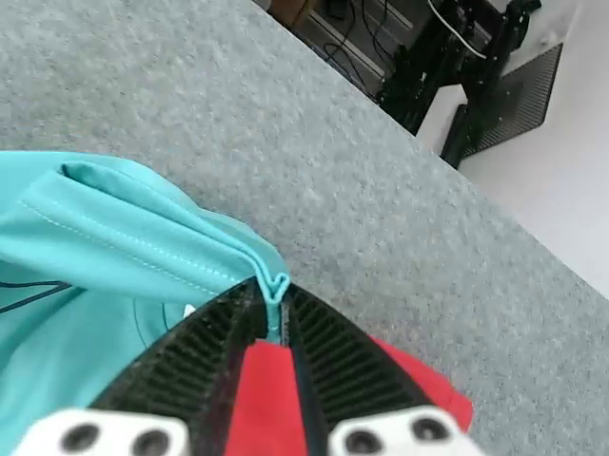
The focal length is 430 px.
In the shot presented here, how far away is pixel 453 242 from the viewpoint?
36.5 cm

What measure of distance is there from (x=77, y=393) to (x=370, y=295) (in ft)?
0.662

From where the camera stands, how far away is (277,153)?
0.326m

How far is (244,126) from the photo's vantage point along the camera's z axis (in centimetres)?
32.1

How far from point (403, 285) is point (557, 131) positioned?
623mm

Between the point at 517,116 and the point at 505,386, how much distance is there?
2.300 feet

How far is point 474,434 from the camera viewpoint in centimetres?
33.7

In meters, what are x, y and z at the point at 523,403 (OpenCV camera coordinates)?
(0.185, 0.150, 0.358)

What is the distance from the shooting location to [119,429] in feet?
0.239

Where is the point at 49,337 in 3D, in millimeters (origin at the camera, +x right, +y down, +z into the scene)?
(-136, 63, 235)

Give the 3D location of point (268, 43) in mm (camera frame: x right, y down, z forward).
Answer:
(-24, -142, 343)

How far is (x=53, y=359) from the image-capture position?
23.3 centimetres

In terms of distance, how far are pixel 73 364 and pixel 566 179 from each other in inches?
29.69

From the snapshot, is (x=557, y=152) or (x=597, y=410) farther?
(x=557, y=152)

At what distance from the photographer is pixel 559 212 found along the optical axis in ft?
2.276

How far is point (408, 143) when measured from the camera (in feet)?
1.210

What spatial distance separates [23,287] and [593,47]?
986 mm

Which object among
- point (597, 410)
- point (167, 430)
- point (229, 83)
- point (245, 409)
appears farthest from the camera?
point (597, 410)

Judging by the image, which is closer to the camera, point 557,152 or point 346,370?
point 346,370

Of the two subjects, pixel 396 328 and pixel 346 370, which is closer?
pixel 346 370

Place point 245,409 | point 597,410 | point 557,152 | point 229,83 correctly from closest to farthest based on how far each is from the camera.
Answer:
1. point 245,409
2. point 229,83
3. point 597,410
4. point 557,152

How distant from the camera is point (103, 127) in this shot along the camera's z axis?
28.8cm

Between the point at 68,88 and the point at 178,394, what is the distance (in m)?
0.267
